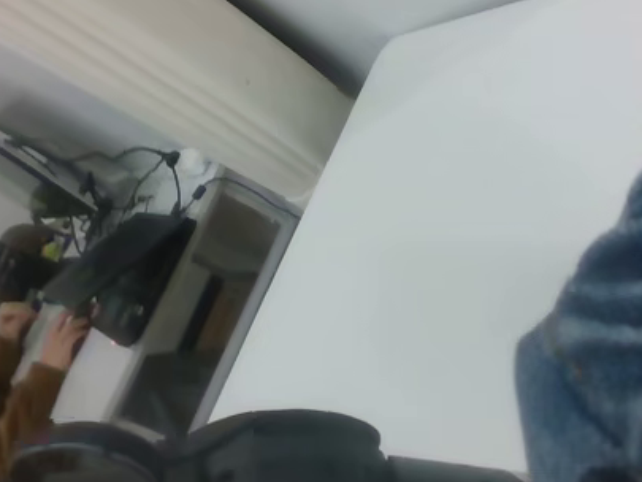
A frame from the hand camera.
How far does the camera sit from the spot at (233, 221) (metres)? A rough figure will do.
1.56 m

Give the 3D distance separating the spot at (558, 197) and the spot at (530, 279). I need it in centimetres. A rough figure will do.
6 cm

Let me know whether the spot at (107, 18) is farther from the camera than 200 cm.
no

